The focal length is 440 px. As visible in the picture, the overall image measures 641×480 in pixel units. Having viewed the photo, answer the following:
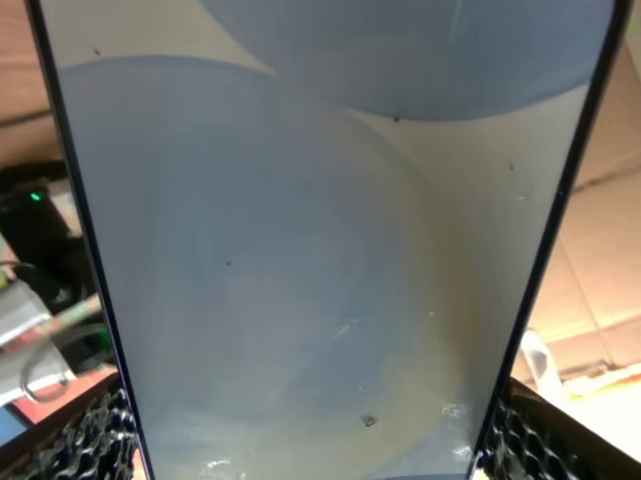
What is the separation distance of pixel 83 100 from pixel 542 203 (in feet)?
0.234

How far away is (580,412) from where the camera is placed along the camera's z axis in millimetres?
993

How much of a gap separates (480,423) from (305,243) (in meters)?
0.053

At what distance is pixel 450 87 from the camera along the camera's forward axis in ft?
0.201

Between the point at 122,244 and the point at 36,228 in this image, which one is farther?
the point at 36,228

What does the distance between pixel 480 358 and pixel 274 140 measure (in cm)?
5.4

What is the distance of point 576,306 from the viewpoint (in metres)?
0.917

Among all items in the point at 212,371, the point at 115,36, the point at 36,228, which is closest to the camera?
the point at 115,36

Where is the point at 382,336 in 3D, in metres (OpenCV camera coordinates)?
(0.011, 0.017, 0.078)

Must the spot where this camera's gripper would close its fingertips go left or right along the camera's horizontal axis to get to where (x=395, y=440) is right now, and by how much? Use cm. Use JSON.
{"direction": "right", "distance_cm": 1.7}

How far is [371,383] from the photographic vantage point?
83mm

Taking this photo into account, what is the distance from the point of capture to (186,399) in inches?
3.31

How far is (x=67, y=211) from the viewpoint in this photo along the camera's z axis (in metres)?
0.479

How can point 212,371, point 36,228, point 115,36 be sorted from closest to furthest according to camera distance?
point 115,36 < point 212,371 < point 36,228

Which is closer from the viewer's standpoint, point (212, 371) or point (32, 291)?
point (212, 371)

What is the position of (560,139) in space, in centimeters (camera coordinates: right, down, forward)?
(3.6, -1.5, 6.4)

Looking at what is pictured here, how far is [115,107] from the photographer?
0.063 meters

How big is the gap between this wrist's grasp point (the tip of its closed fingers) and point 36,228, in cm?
46.0

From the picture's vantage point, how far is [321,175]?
0.067 metres

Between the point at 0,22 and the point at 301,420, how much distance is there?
0.268 m

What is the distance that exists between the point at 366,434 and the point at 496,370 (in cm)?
2.9

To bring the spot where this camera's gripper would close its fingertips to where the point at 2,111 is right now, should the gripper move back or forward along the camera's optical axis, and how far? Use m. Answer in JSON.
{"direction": "forward", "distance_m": 0.232}

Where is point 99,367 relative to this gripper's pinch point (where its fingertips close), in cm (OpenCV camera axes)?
(-23.6, 10.4, 36.8)

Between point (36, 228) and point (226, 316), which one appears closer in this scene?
point (226, 316)

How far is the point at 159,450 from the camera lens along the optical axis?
0.090 meters

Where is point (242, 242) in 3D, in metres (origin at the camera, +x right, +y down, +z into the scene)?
(-0.013, 0.000, 0.071)
